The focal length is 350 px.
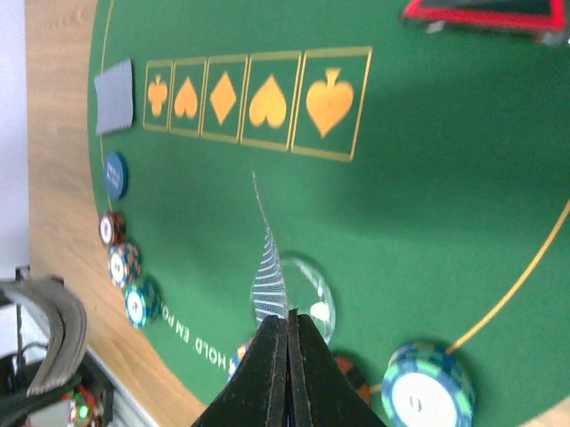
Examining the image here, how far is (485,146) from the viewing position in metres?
0.143

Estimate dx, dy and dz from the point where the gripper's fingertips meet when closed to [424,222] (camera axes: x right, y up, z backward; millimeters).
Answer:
(64, 29, -66)

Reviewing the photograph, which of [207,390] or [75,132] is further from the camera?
[75,132]

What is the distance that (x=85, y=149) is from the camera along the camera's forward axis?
16.45 inches

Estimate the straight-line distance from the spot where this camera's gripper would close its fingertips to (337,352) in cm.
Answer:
11.4

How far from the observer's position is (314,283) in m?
0.202

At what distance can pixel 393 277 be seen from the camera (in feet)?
0.567

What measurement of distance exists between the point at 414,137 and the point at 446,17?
0.050m

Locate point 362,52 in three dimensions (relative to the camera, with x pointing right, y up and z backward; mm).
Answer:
(39, 82, -176)

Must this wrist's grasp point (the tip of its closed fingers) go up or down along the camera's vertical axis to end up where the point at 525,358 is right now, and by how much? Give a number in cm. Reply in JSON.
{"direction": "down", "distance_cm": 2.5}

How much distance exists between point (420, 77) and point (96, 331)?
0.461 metres

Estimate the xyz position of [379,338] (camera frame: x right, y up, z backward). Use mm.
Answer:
(48, -64, -180)

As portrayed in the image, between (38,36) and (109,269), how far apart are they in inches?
15.66

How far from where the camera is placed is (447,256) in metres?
0.156

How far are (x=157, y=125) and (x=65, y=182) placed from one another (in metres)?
0.253

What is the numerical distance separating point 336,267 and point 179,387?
0.710 ft

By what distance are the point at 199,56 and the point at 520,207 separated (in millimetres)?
232

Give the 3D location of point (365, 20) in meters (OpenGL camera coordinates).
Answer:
(0.040, 0.097, -0.173)

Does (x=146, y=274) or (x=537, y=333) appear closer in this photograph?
(x=537, y=333)

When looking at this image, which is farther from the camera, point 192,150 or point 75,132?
point 75,132

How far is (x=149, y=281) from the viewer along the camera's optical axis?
0.334 metres

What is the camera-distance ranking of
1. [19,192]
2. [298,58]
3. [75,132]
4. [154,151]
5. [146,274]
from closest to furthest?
1. [298,58]
2. [154,151]
3. [146,274]
4. [75,132]
5. [19,192]

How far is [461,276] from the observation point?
152 millimetres

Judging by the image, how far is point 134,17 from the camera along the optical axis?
12.59 inches

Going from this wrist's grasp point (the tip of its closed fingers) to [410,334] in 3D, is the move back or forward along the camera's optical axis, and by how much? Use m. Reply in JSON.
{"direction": "forward", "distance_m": 0.073}

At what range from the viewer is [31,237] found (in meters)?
0.603

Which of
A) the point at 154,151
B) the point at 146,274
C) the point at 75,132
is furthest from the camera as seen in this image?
the point at 75,132
